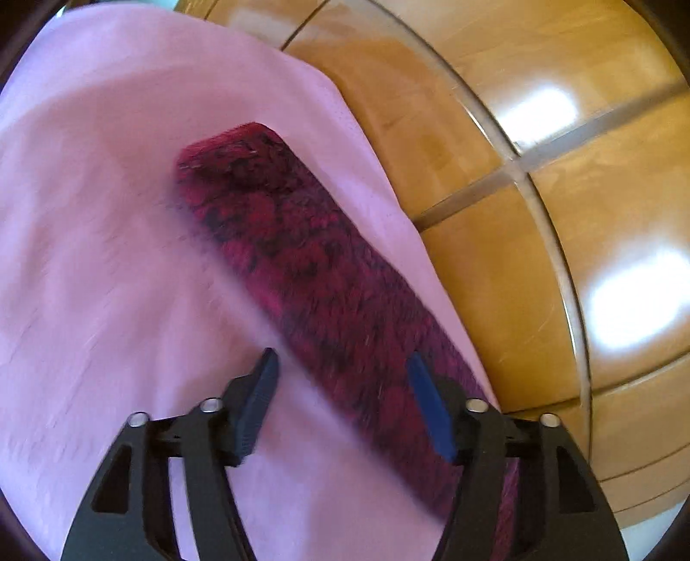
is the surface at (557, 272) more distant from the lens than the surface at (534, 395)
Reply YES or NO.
NO
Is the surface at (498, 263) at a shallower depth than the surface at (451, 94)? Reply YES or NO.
NO
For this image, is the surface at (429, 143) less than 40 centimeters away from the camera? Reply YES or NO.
YES
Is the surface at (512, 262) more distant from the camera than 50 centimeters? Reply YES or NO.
NO
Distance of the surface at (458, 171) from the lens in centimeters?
From where the picture was taken, the surface at (458, 171) is about 29.9 centimeters away.
